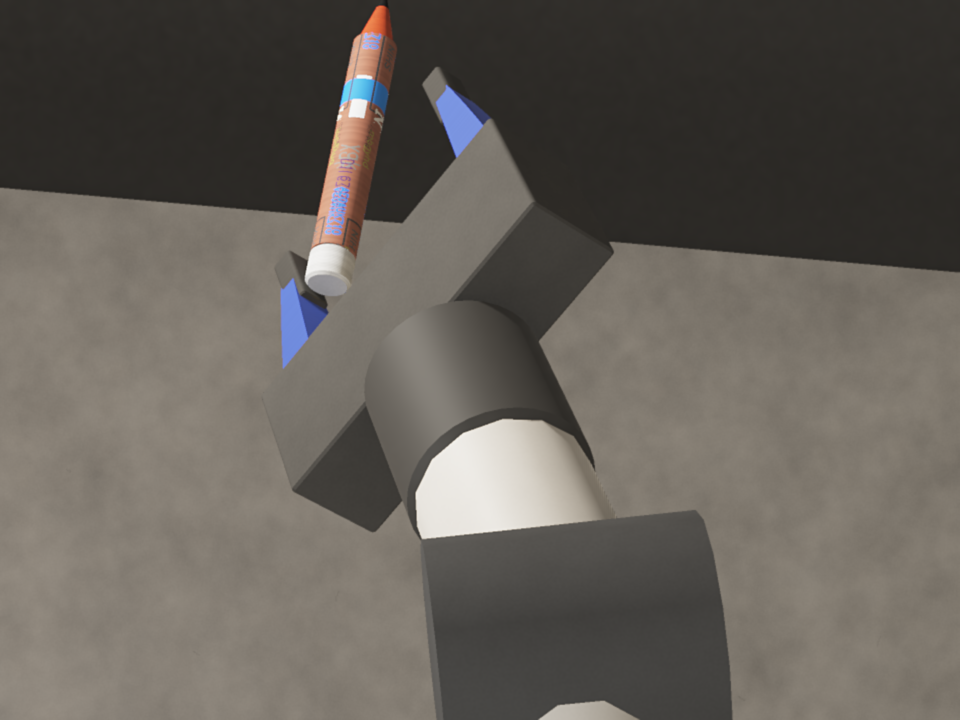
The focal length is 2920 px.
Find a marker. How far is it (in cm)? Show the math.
Pixel: (352, 157)
Edges: (333, 143), (376, 151)
Size in pixels = √((376 - 333)² + (151 - 143)²) = 44 px
Real size ≈ 1.4 cm
Distance from the camera = focal length × real size / size in pixels = 2920 × 1.4 / 44 = 92.9 cm
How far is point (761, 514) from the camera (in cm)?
200.8
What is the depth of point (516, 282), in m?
0.840
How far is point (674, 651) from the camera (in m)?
0.715
